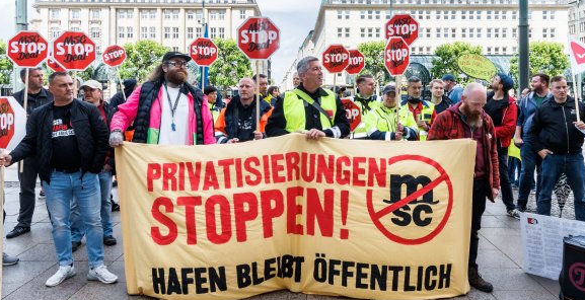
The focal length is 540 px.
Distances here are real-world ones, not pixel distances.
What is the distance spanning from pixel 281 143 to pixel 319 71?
86cm

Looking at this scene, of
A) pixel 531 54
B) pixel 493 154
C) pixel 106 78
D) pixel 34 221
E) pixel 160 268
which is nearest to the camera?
pixel 160 268

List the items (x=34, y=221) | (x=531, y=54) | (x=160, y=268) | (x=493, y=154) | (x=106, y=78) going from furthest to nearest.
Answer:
(x=531, y=54) > (x=106, y=78) > (x=34, y=221) > (x=493, y=154) > (x=160, y=268)

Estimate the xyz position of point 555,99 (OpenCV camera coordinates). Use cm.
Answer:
(330, -63, 681)

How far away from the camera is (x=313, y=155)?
463 centimetres

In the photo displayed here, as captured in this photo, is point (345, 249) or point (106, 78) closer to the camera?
point (345, 249)

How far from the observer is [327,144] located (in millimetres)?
4635

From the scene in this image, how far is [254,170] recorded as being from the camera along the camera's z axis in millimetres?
4592

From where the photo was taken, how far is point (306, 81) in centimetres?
513

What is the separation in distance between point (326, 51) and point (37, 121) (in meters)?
6.77

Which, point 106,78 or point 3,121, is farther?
point 106,78

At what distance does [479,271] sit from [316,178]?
206 cm

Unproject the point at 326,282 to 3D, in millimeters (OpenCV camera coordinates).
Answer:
(288, 1108, 4497)

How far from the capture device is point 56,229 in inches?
194

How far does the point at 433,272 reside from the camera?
4462mm

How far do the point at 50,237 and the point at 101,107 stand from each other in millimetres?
1912

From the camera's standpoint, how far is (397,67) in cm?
658

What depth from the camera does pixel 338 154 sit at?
15.1ft

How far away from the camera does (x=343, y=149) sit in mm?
4614

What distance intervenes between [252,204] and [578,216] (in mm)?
4270

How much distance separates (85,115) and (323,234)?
2.45 m

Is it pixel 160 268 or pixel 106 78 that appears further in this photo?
pixel 106 78

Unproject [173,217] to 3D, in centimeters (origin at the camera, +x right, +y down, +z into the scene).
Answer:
(-98, 56, 443)
